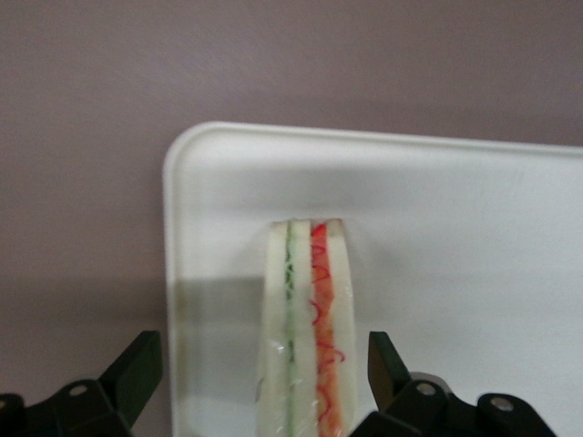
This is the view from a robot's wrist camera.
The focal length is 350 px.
I need the approach-axis distance from the fingertips to the triangular white-bread sandwich at (306,389). In m, please. Number only.
0.012
Looking at the wrist camera feed, what's the up/down separation between the triangular white-bread sandwich at (306,389) and the gripper's pointing line? In m, please.
0.035 down
Homework: in the wrist camera image, how far above or below the gripper axis is the tray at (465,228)? In m, please.
0.034 up
